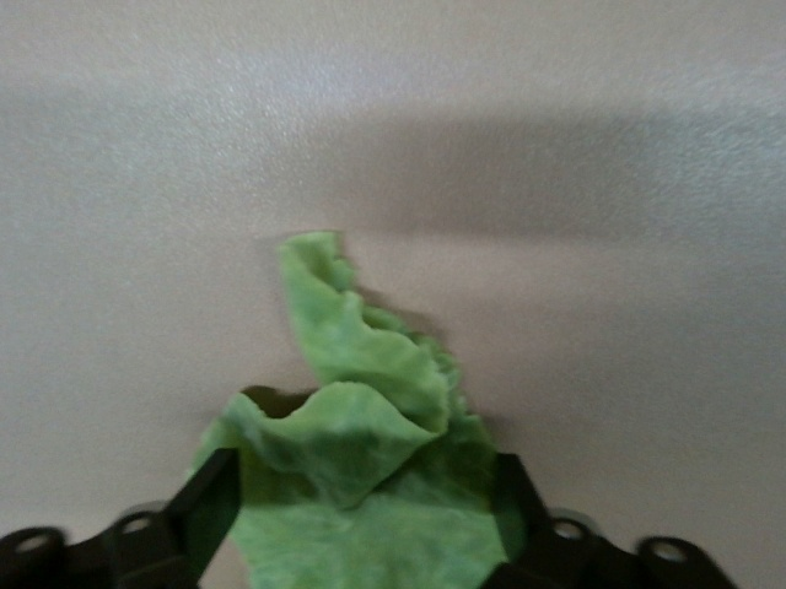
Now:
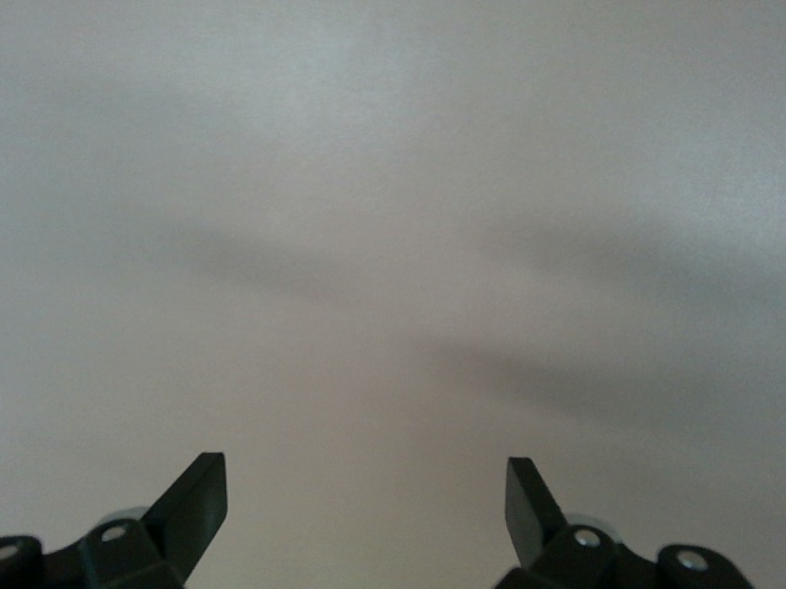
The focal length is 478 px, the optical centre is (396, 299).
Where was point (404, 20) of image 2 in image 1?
[314, 99]
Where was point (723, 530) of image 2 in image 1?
out of view
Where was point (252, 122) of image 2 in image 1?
[46, 366]
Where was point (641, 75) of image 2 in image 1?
out of view
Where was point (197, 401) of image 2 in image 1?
out of view
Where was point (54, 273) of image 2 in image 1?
out of view
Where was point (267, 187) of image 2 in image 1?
[116, 477]
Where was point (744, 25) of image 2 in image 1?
out of view
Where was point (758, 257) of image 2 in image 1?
out of view
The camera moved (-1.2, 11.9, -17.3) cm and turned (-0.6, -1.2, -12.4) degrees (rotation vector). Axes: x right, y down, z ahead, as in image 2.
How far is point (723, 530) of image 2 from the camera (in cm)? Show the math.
Same point in image 1: out of view, so can't triangulate
Estimated depth ≈ 36.1 cm
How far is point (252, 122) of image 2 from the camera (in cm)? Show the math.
Same point in image 1: (46, 366)
Lens distortion: small
Corrected for the turn = (46, 366) rotated by (0.6, 1.2, 12.4) degrees = (56, 286)
Parallax in x = 56 − 252 = -196 px
Pixels from centre = 56 − 396 = -340 px
Depth = (focal length × move right − pixels from centre × move ahead) ÷ parallax = (478 × (-1.2) − (-340) × (-17.3)) ÷ (-196) = (-573.6 − 5882) ÷ (-196) = -6455.6 ÷ (-196) = 32.9 cm
